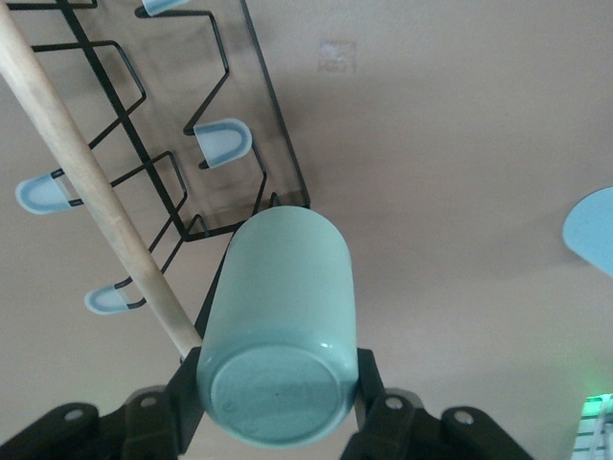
Q1. What's the spatial distance between the spot at (458, 246) and the spot at (144, 385) (mm)?
A1. 426

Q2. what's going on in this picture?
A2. a gripper's black jaws are around a pale blue-green cup above a light surface, with a black wire rack with light blue tips and a pale wooden stick nearby.

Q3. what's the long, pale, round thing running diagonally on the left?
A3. it looks like a wooden stick or dowel.

Q4. dist the cup at pixel (283, 327) to the point at pixel (86, 183) (mm)?
A4. 101

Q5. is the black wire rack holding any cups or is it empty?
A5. no cups on the part in view

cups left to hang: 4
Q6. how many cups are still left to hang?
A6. 4 cups

Q7. Tell me how far into the scene the cup at pixel (283, 327) sits, measured from the camera. Give it in mm.
A7. 121

Q8. What's the depth of the spot at (458, 246) in this frame (mm)?
A8. 375

